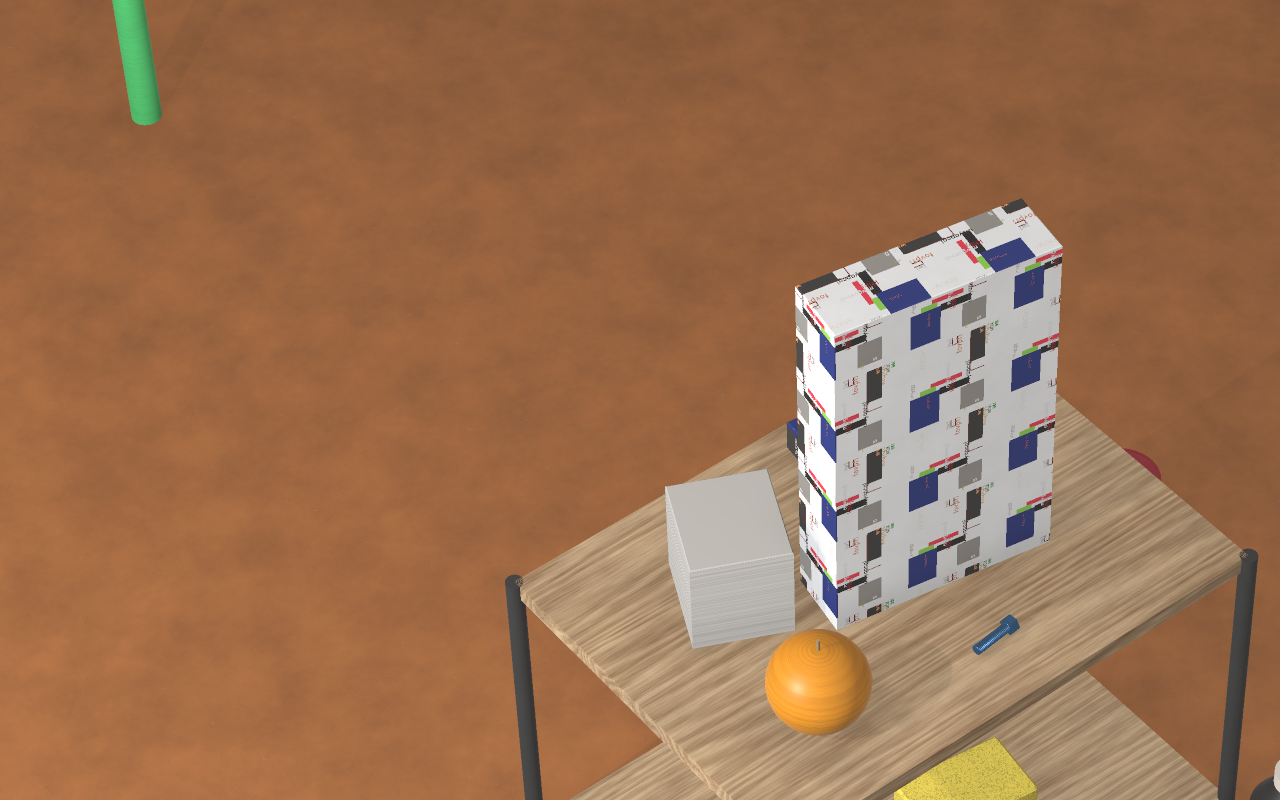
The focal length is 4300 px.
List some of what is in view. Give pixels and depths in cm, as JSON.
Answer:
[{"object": "bolt", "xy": [997, 634], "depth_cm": 306.7}]

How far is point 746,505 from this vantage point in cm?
306.3

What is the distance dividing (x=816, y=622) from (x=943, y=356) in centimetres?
25.7

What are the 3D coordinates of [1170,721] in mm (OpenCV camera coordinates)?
(418, 254, 3394)

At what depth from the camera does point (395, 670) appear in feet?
11.359

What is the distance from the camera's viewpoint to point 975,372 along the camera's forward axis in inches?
116.89

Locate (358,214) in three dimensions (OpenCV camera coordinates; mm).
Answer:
(-251, -165, 3836)

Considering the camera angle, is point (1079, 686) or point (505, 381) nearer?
point (1079, 686)

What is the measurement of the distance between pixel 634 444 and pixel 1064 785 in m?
0.514

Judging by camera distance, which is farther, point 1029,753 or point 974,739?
point 1029,753

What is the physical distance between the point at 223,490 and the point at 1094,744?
0.771m

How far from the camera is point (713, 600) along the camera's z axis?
119.98 inches

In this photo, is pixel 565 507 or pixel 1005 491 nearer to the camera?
pixel 1005 491

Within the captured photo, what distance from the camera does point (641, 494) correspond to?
3.586 metres

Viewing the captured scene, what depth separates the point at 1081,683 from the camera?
3.406 meters

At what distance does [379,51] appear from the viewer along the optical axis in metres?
3.988

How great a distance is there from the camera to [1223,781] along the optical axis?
330.0 centimetres

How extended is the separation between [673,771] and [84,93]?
99.0cm
